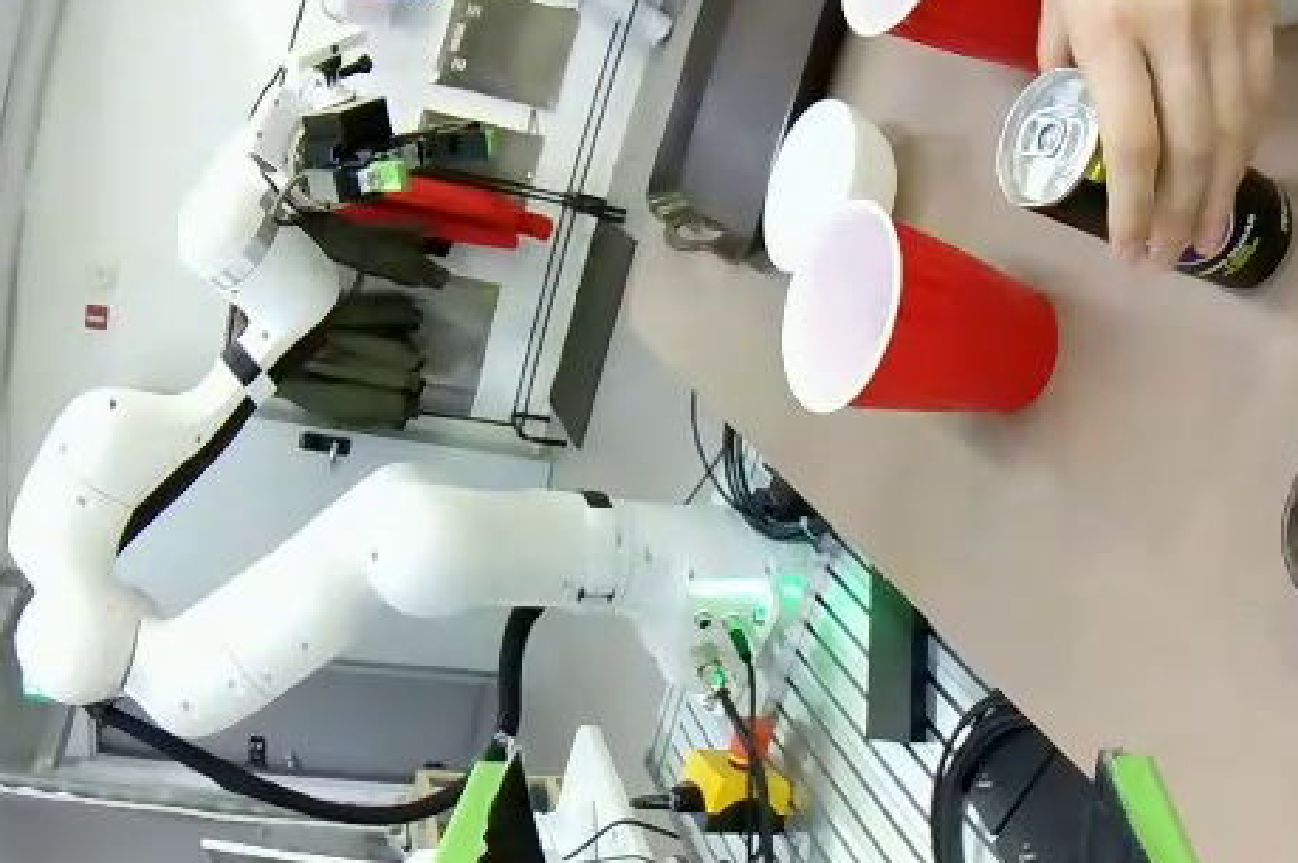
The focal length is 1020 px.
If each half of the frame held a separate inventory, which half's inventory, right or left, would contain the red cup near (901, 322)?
right

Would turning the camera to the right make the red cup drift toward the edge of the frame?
no

